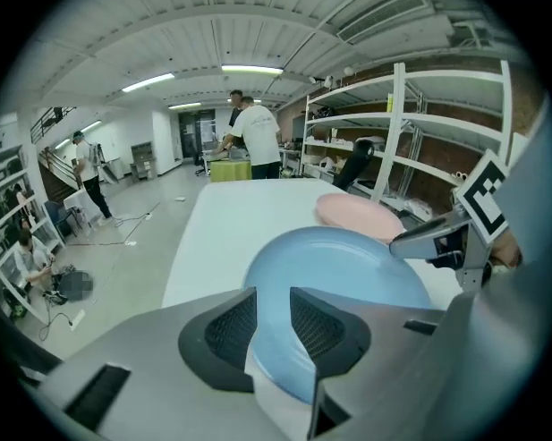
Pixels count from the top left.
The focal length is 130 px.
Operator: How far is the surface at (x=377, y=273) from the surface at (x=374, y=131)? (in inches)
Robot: 100.4
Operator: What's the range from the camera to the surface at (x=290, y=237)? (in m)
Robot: 0.229
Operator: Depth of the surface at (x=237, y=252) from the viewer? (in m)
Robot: 0.249
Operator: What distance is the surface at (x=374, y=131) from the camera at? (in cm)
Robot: 166.1
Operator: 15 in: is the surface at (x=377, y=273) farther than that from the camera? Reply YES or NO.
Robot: NO
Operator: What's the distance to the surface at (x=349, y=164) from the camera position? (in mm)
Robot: 1136
